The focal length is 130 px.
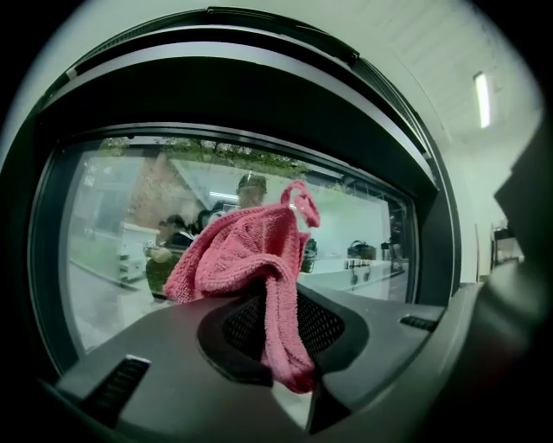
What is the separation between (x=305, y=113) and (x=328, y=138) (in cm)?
4.6

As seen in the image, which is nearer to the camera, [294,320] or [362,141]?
[294,320]

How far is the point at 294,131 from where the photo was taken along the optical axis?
0.14 metres

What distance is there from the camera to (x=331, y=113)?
11.0 cm

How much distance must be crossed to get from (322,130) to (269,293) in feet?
0.57

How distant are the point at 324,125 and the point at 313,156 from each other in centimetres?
5.5

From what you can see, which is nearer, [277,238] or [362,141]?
[277,238]

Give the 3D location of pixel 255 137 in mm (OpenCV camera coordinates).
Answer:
(-30, -106, 151)

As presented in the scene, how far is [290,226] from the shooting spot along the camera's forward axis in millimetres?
99

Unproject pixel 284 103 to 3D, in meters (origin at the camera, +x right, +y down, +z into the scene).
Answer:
(0.006, -0.116, 0.105)

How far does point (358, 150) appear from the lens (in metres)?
0.16

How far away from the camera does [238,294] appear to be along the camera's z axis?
0.241 ft

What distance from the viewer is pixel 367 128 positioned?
118 mm

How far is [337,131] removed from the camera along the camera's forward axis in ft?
0.43

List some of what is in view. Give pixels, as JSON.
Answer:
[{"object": "cloth", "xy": [245, 255]}, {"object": "glass", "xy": [109, 259]}]

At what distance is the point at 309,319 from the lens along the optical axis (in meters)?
0.07

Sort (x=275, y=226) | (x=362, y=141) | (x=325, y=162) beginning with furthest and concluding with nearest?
1. (x=325, y=162)
2. (x=362, y=141)
3. (x=275, y=226)

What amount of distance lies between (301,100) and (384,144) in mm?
127
